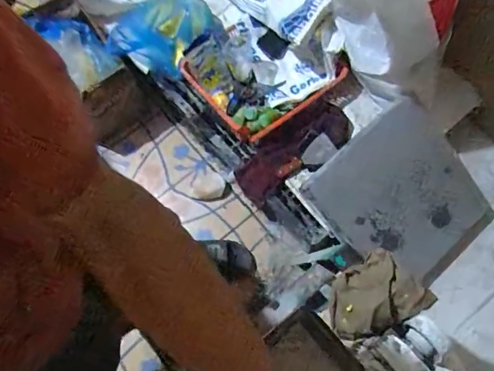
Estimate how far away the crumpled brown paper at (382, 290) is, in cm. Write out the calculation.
Edges: (333, 330), (418, 282)
True size ≈ 16.9 cm
Size in pixels = √((418 − 333)² + (330 − 282)²) = 98 px
Focal length ≈ 410 px
Depth = focal length × true size ÷ size in pixels = 410 × 16.9 ÷ 98 = 70.7 cm
